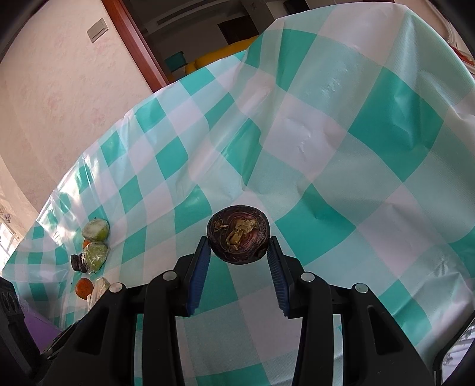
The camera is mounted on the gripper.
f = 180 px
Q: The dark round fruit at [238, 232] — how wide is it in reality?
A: 4.0 centimetres
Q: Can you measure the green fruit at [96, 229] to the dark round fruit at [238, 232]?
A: 33.2 centimetres
